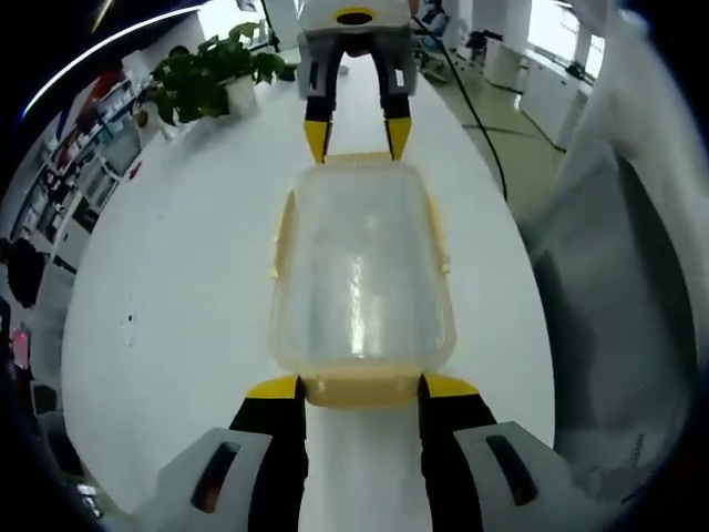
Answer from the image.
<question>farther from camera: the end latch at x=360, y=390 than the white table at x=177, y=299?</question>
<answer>no</answer>
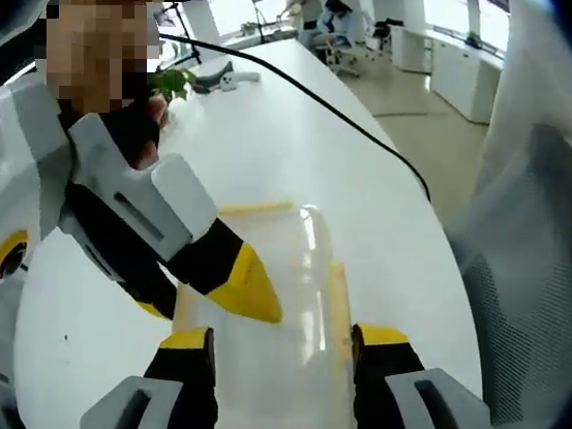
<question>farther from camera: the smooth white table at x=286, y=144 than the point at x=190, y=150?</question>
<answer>no</answer>
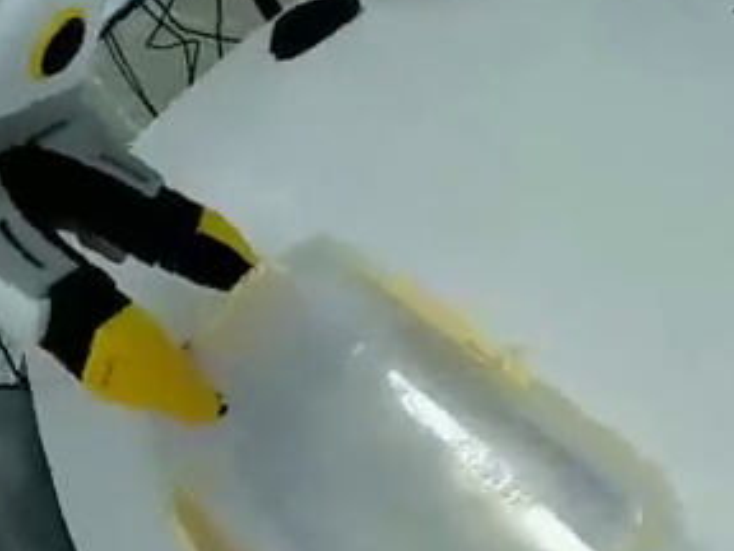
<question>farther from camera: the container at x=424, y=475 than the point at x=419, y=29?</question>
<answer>no</answer>
